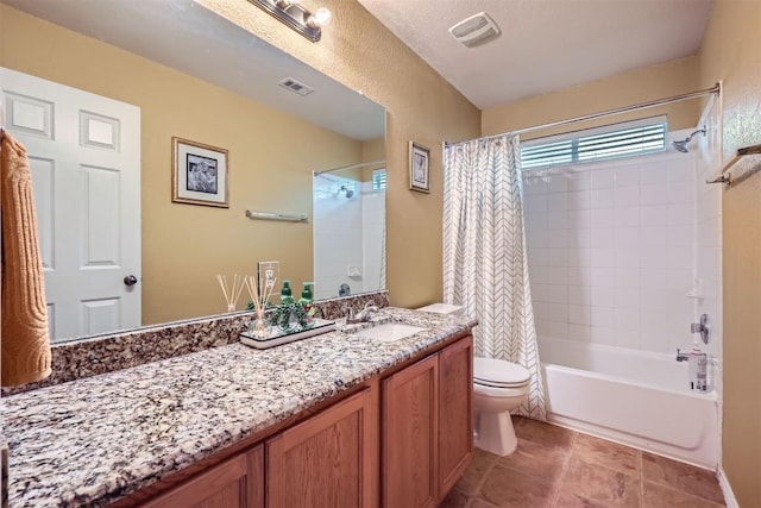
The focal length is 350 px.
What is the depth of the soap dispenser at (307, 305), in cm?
146.8
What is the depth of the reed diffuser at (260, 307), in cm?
134.0
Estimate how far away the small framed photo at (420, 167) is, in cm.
227.1
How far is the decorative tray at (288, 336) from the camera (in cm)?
126.2
